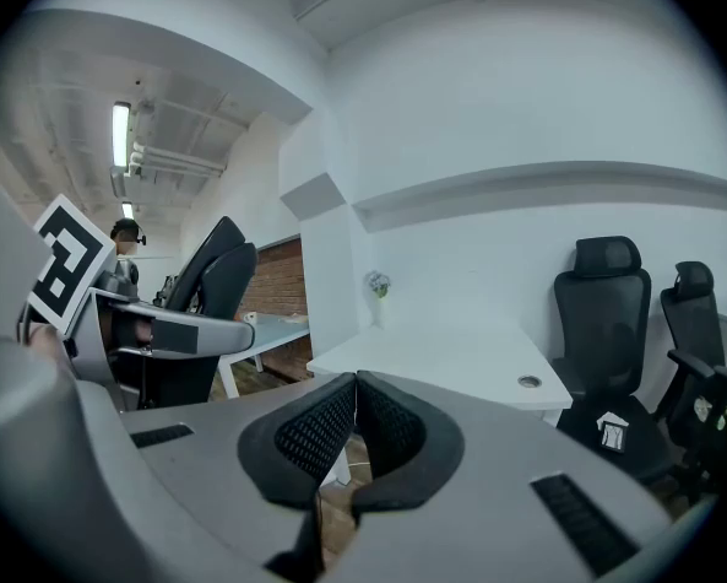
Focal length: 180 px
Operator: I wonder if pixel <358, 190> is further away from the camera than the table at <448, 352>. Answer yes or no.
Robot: Yes
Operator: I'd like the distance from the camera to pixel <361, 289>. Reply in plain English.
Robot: I'd estimate 1031 mm.
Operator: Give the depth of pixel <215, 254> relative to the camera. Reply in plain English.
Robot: 133 mm, roughly.
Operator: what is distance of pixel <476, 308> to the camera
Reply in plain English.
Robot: The depth is 863 mm.
